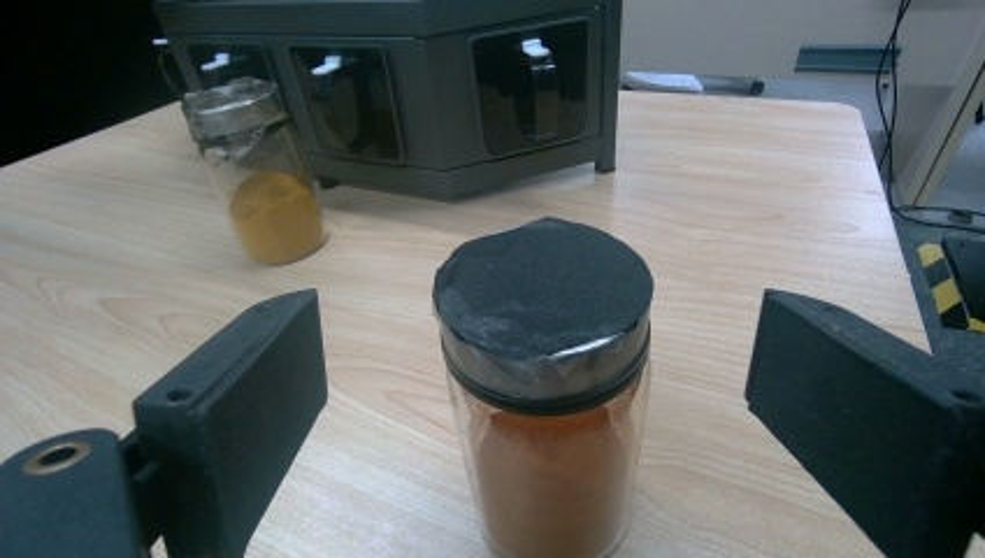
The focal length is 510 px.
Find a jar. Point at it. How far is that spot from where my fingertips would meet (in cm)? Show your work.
Where the fingertips would meet: at (531, 309), depth ~ 11.2 cm
Jar: at (240, 126), depth ~ 27.7 cm
Ahead = object depth - fingertip depth = 27.7 - 11.2 = 16.5 cm
Right of the fingertips ~ -14.7 cm
Down from the fingertips ~ -9.1 cm
Total distance = sqrt(ahead**2 + right**2 + down**2) = sqrt(16.5**2 + (-14.7)**2 + (-9.1)**2) = 23.9 cm
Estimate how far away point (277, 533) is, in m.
0.18
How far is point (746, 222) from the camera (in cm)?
32.6
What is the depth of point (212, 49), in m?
0.40
